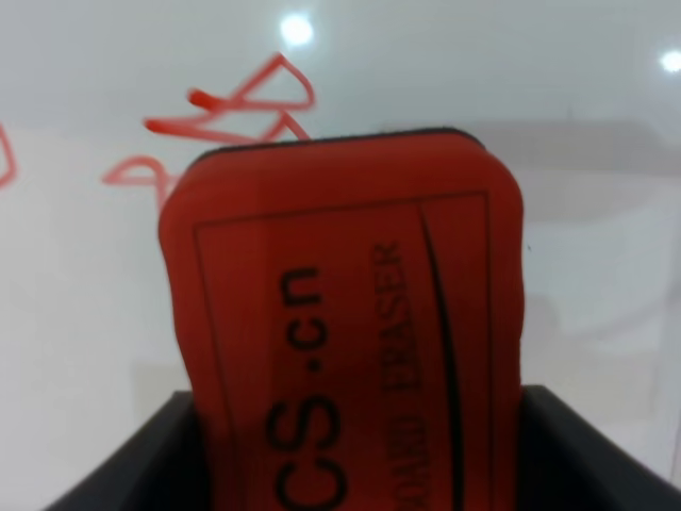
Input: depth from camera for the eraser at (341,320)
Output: 10.5 centimeters
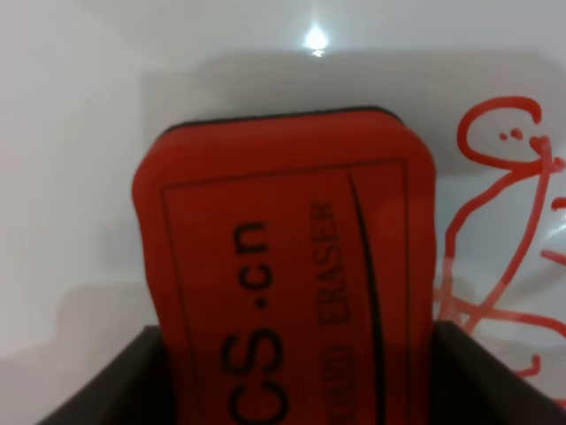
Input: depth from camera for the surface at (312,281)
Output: 10.0 centimeters
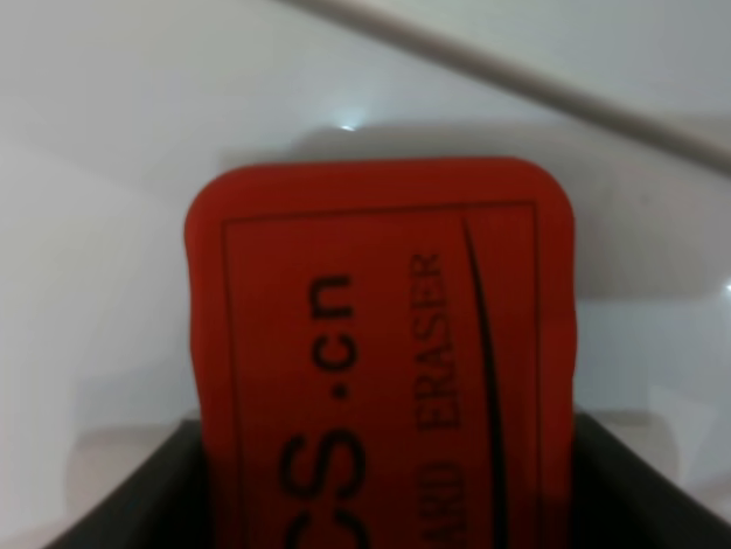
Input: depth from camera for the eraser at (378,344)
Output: 9.9 centimeters
